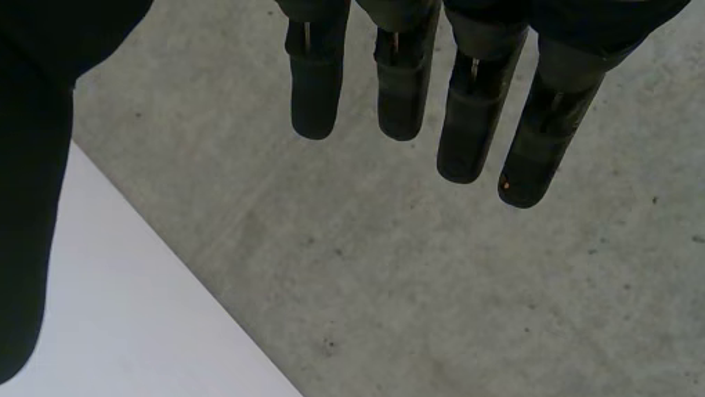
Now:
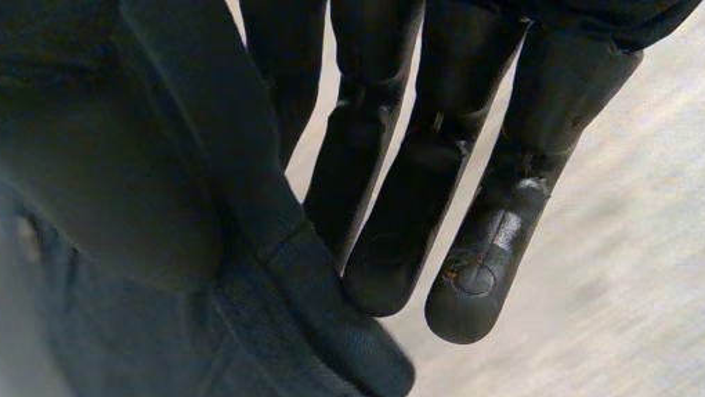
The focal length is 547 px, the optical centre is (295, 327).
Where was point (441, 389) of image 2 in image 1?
[406, 253]
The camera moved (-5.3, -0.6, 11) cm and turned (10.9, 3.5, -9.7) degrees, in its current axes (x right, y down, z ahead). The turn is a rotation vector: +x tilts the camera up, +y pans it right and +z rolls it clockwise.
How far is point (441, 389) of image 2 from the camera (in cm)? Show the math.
Match in image 1: (406, 253)
Lens distortion: small
Without the rotation = (406, 253) rotated by (-10.9, -3.5, 9.7) degrees = (373, 374)
Disparity in x = 373 − 441 = -68 px
Pixels from centre = 373 − 295 = 78 px
Depth = (focal length × move right − pixels from centre × move ahead) / disparity = (547 × (-5.3) − 78 × 11) / (-68) = (-2899.1 − 858) / (-68) = -3757.1 / (-68) = 55.3 cm
